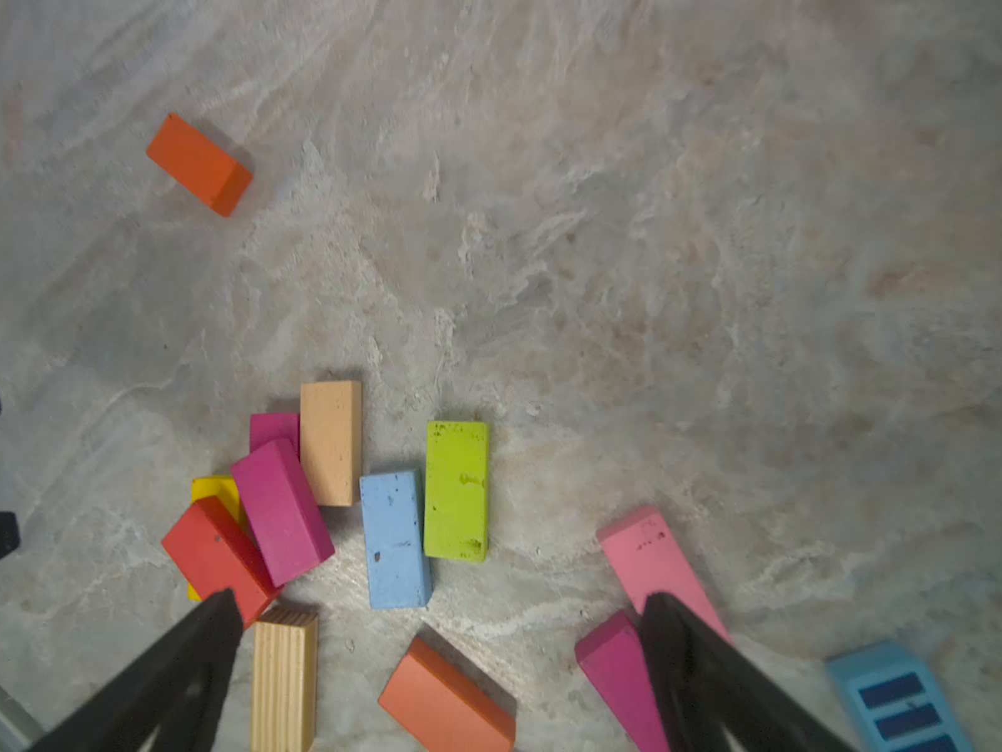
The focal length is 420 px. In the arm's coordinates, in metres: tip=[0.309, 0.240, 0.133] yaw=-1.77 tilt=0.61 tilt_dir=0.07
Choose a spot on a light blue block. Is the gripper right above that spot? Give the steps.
Light blue block: pixel (396, 568)
Where the gripper would land: (495, 514)
Error right in the image ≈ -0.048 m
Error up in the image ≈ -0.024 m
Image right, in the arm's axes = (cos(yaw), sin(yaw)) = (cos(-1.77), sin(-1.77)) = (-0.198, -0.980)
Image up, in the arm's axes = (-sin(yaw), cos(yaw)) = (0.980, -0.198)
Move = error right * image right + error up * image up = -0.048 * (-0.198, -0.980) + (-0.024) * (0.980, -0.198) = (-0.014, 0.052) m
New position = tip + move = (0.309, 0.240) + (-0.014, 0.052) = (0.295, 0.292) m
Length of the move = sqrt((-0.014)^2 + 0.052^2) = 0.054 m
Lined up (within 0.02 m)? 0.054 >= 0.02, so no
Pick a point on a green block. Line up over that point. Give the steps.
Green block: pixel (455, 479)
Where the gripper would land: (495, 514)
Error right in the image ≈ -0.018 m
Error up in the image ≈ 0.018 m
Image right, in the arm's axes = (cos(yaw), sin(yaw)) = (cos(-1.77), sin(-1.77)) = (-0.198, -0.980)
Image up, in the arm's axes = (-sin(yaw), cos(yaw)) = (0.980, -0.198)
Move = error right * image right + error up * image up = -0.018 * (-0.198, -0.980) + 0.018 * (0.980, -0.198) = (0.021, 0.014) m
New position = tip + move = (0.309, 0.240) + (0.021, 0.014) = (0.330, 0.254) m
Length of the move = sqrt(0.021^2 + 0.014^2) = 0.025 m
Lined up before the move (within 0.02 m)? 0.025 >= 0.02, so no
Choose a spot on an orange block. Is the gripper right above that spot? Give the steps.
Orange block: pixel (200, 165)
Where the gripper would land: (495, 514)
Error right in the image ≈ -0.170 m
Error up in the image ≈ 0.183 m
Image right, in the arm's axes = (cos(yaw), sin(yaw)) = (cos(-1.77), sin(-1.77)) = (-0.198, -0.980)
Image up, in the arm's axes = (-sin(yaw), cos(yaw)) = (0.980, -0.198)
Move = error right * image right + error up * image up = -0.170 * (-0.198, -0.980) + 0.183 * (0.980, -0.198) = (0.213, 0.130) m
New position = tip + move = (0.309, 0.240) + (0.213, 0.130) = (0.522, 0.370) m
Length of the move = sqrt(0.213^2 + 0.130^2) = 0.250 m
Lined up (within 0.02 m)? 0.250 >= 0.02, so no
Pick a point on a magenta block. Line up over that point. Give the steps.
Magenta block: pixel (288, 528)
Where the gripper would land: (495, 514)
Error right in the image ≈ -0.099 m
Error up in the image ≈ -0.005 m
Image right, in the arm's axes = (cos(yaw), sin(yaw)) = (cos(-1.77), sin(-1.77)) = (-0.198, -0.980)
Image up, in the arm's axes = (-sin(yaw), cos(yaw)) = (0.980, -0.198)
Move = error right * image right + error up * image up = -0.099 * (-0.198, -0.980) + (-0.005) * (0.980, -0.198) = (0.015, 0.098) m
New position = tip + move = (0.309, 0.240) + (0.015, 0.098) = (0.324, 0.338) m
Length of the move = sqrt(0.015^2 + 0.098^2) = 0.099 m
Lined up before the move (within 0.02 m)? 0.099 >= 0.02, so no
